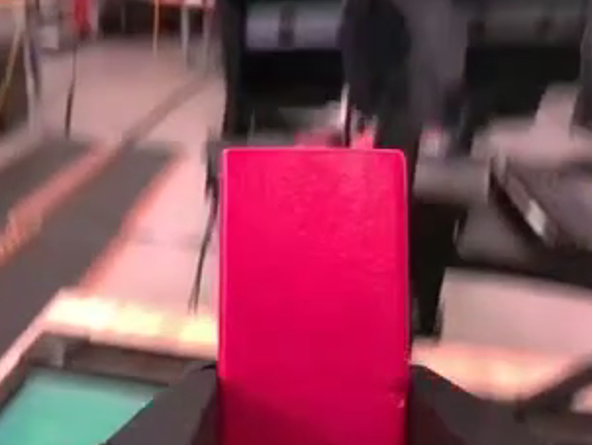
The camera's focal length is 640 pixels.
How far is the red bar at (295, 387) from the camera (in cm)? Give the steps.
Physical span ≈ 2.8 cm
Endpoints: (220, 387), (406, 387)
Apparent span = 406 - 220 = 186 px
Distance from the camera = focal length * physical span / apparent span = 640 * 2.8 / 186 = 9.6 cm
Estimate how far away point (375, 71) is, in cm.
18.1
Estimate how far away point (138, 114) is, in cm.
464.4
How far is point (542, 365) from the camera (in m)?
0.781
